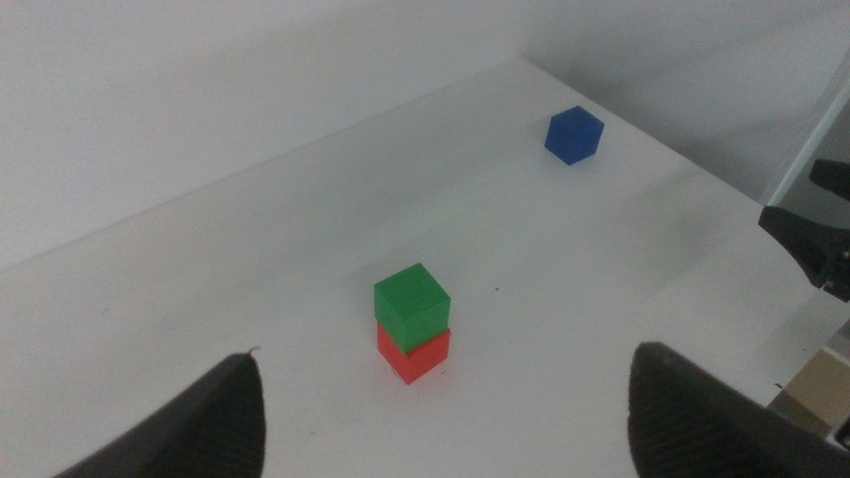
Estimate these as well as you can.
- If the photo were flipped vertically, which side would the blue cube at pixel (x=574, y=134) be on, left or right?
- Right.
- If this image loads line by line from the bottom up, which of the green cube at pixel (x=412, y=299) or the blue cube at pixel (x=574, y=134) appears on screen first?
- The green cube.
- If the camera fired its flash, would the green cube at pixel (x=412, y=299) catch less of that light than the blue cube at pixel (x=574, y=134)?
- No.
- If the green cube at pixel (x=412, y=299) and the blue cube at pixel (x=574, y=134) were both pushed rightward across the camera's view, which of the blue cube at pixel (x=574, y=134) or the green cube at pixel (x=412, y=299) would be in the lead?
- The blue cube.
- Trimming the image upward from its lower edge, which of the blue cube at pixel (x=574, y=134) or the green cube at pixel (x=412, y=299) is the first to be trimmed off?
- The green cube.
